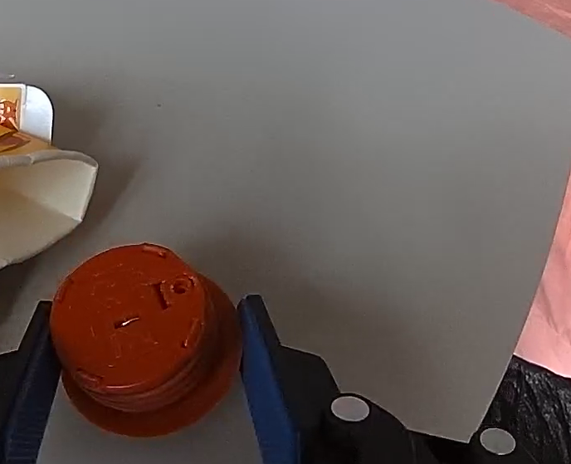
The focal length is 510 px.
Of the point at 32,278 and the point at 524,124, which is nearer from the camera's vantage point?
the point at 32,278

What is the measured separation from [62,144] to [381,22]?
16.8 cm

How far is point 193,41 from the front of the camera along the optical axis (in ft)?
0.721

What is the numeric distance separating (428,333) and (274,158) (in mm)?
80

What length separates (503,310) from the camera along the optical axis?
152mm

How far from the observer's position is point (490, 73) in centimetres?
22.7

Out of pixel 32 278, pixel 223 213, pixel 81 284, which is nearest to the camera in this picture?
pixel 81 284

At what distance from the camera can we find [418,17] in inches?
9.84

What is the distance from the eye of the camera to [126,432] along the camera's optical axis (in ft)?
0.339

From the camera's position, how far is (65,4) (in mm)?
236

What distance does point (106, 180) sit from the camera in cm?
16.6

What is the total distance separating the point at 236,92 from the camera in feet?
0.653

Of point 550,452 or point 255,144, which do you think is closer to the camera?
point 255,144

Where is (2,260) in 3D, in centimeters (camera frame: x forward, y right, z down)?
(11.3, -7.0, 0.8)

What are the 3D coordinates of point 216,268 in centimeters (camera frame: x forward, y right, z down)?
(15.0, -2.0, 1.1)

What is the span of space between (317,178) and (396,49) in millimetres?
96

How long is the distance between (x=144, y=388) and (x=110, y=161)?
0.335 ft

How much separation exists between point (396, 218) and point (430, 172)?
0.028 metres

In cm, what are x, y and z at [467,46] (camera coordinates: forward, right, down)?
(23.8, 9.8, -8.9)

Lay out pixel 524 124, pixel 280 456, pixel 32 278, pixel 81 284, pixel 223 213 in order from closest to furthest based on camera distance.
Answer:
pixel 280 456 < pixel 81 284 < pixel 32 278 < pixel 223 213 < pixel 524 124

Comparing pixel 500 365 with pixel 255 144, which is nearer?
pixel 500 365

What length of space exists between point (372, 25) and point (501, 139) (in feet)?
0.294

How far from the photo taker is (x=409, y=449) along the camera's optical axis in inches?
2.96
